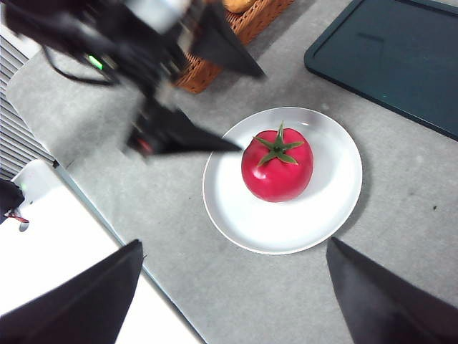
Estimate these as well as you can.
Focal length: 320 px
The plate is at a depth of 34.9 centimeters.
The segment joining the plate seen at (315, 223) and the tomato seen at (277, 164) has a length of 8.0 centimeters.
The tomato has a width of 7.5 centimeters.
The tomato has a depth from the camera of 32.6 centimeters.
